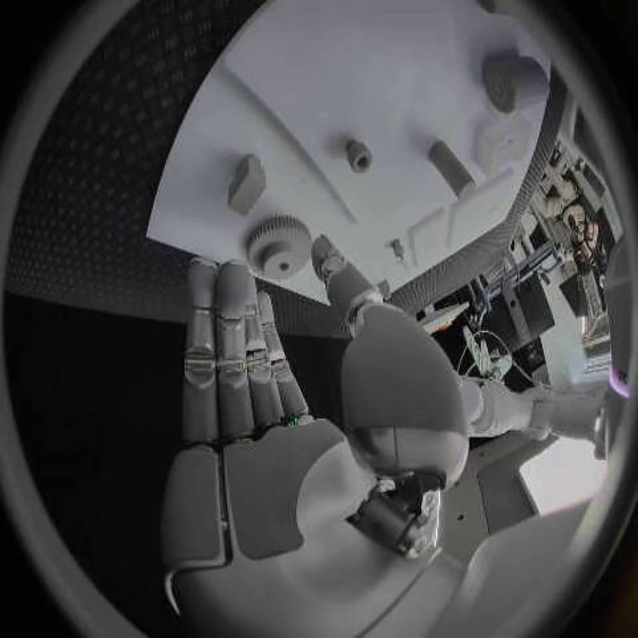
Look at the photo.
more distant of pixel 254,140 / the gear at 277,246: gear at 277,246
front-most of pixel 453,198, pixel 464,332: pixel 453,198
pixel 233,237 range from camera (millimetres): 133
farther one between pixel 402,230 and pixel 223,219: pixel 402,230
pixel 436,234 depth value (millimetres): 203
